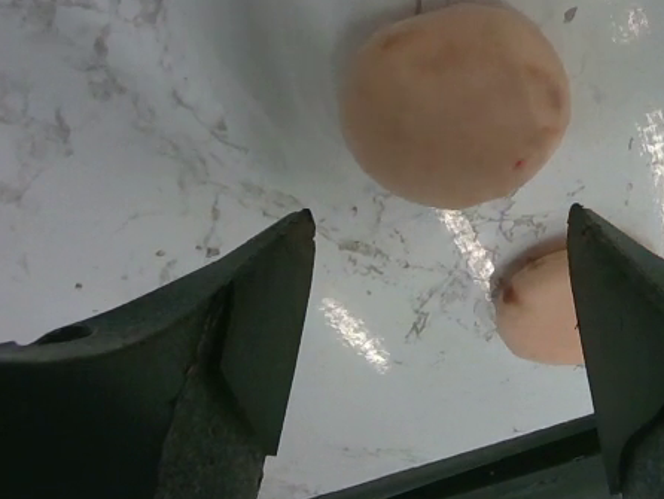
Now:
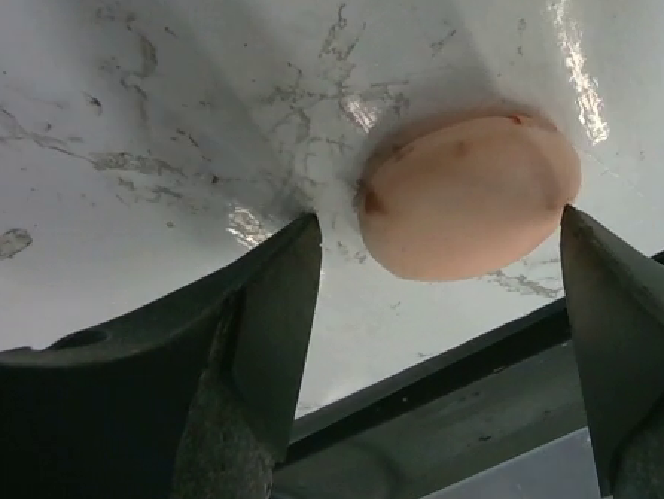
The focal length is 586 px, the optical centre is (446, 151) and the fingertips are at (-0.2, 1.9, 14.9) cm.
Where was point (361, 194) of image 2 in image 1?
[499, 289]
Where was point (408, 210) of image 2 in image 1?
[535, 305]
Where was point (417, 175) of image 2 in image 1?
[545, 281]
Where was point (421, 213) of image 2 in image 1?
[543, 308]
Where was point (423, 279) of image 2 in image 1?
[535, 361]
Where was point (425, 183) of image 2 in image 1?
[549, 288]
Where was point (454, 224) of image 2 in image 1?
[566, 320]
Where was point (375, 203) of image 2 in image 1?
[512, 296]
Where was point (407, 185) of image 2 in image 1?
[536, 286]
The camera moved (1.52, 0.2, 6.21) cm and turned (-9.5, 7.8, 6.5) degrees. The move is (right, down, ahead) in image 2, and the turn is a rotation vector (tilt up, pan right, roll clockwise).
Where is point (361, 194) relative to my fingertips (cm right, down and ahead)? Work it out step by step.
In image 1: (499, 289)
Lens distortion: small
Without the rotation = (499, 289) rotated by (9.5, -7.8, -6.5) degrees = (428, 187)
Shift in x = 428 - 361 = 67 px
Pixels from centre = 428 - 446 = -18 px
Depth = (focal length * move right - pixels from centre * move ahead) / shift = (586 * 1.52 - (-18) * 6.21) / 67 = (890.72 - (-111.78)) / 67 = 1002.5 / 67 = 15.0 cm
Right of the camera = (x - centre x) * depth / focal length = (361 - 446) * 15.0 / 586 = -2.2 cm
Down from the camera = (y - centre y) * depth / focal length = (194 - 151) * 15.0 / 586 = 1.1 cm
From the fingertips = (right, down, depth) - fingertips = (-2.2, 1.1, 15.0) - (-0.2, 1.9, 14.9) = (-2.0, -0.8, 0.1) cm
Between the fingers? maybe
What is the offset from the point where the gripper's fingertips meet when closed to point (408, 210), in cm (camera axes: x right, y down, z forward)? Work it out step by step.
In image 1: (535, 305)
Lens distortion: small
Without the rotation = (535, 305) rotated by (9.5, -7.8, -6.5) degrees = (464, 197)
Shift in x = 464 - 408 = 56 px
Pixels from centre = 464 - 446 = 18 px
Depth = (focal length * move right - pixels from centre * move ahead) / shift = (586 * 1.52 - 18 * 6.21) / 56 = (890.72 - 111.78) / 56 = 778.94 / 56 = 13.9 cm
Right of the camera = (x - centre x) * depth / focal length = (408 - 446) * 13.9 / 586 = -0.9 cm
Down from the camera = (y - centre y) * depth / focal length = (210 - 151) * 13.9 / 586 = 1.4 cm
From the fingertips = (right, down, depth) - fingertips = (-0.9, 1.4, 13.9) - (-0.2, 1.9, 14.9) = (-0.7, -0.5, -1.0) cm
Between the fingers? maybe
